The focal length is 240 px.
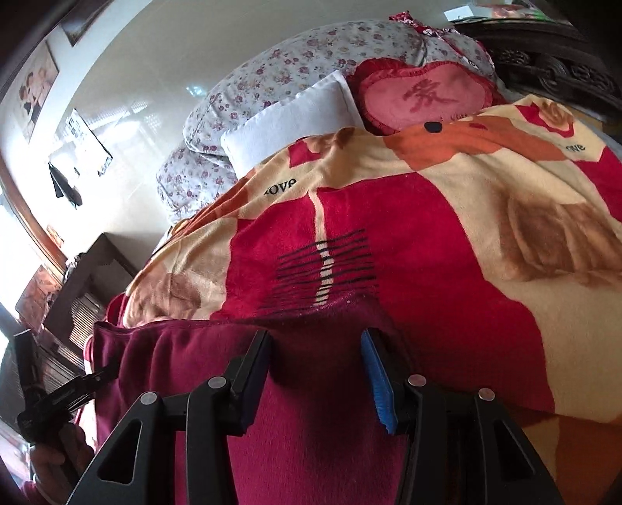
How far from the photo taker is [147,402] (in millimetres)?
62

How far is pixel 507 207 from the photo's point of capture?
15.0 cm

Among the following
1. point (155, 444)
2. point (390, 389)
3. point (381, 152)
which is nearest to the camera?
point (155, 444)

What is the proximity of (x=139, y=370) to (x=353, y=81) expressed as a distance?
29.57 inches

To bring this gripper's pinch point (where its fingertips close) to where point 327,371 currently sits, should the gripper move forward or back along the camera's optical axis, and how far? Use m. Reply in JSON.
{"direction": "back", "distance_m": 0.023}

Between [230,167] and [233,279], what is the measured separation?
54.4 cm

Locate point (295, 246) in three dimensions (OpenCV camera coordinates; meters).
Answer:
(-0.019, -0.032, 0.262)

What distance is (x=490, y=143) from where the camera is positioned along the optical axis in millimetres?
198

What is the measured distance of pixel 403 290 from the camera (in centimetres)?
16.7

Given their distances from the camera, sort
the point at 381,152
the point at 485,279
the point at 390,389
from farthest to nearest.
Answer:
the point at 381,152, the point at 485,279, the point at 390,389

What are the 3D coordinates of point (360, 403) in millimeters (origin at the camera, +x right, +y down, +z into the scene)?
(21, 57, 96)

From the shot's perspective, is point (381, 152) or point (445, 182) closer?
point (445, 182)

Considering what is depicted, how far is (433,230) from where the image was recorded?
17.8 cm

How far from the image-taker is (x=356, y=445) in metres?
0.08

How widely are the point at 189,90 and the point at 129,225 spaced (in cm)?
96.1

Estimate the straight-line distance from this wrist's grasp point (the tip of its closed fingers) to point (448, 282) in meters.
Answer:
0.10

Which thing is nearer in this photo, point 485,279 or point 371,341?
point 371,341

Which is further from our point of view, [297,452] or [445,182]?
[445,182]

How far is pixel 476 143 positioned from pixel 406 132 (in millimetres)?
132

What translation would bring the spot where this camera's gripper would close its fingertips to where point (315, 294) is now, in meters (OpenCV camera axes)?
(0.001, -0.019, 0.085)

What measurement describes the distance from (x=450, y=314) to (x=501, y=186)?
0.15m

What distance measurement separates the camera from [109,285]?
1543 mm

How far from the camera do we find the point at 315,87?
50.2cm

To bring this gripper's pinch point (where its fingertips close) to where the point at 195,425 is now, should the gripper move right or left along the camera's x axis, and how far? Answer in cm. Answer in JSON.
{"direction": "left", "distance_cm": 3.6}

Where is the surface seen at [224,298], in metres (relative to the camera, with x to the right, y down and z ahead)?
(-0.106, 0.027, 0.273)

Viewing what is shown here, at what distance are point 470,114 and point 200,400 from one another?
615 millimetres

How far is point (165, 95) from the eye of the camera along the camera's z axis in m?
0.72
